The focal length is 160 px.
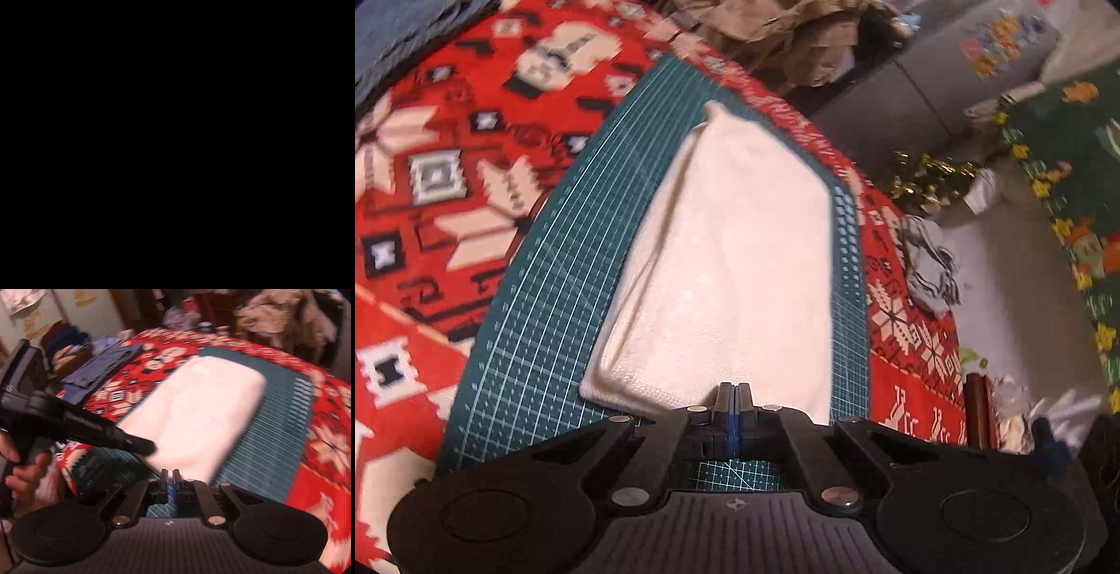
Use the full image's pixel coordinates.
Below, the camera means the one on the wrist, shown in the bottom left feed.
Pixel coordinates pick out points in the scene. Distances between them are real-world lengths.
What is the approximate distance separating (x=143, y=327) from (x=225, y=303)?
1370 millimetres

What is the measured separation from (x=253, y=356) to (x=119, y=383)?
0.357 metres

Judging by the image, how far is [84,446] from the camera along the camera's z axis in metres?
0.290

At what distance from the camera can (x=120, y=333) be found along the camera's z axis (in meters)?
1.446

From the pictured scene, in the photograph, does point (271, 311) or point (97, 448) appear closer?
point (97, 448)

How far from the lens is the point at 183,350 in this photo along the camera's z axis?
0.425m

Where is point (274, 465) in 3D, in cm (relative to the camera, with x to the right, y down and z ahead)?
(14.8, 4.4, 19.0)

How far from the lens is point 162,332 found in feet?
1.814

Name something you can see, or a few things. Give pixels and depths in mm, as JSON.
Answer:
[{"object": "garment", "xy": [204, 411], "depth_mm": 222}]

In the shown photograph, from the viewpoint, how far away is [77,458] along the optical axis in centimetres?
27.7

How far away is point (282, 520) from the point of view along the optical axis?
1.81 inches

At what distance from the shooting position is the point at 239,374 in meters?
0.242

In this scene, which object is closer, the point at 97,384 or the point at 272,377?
the point at 272,377

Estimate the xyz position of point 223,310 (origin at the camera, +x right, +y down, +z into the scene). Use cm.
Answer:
(58.9, -132.3, 130.6)

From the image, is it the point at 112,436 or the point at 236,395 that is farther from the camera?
the point at 236,395

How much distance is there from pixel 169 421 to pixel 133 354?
1.065ft

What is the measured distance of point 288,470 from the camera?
179 mm

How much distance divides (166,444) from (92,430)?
102mm
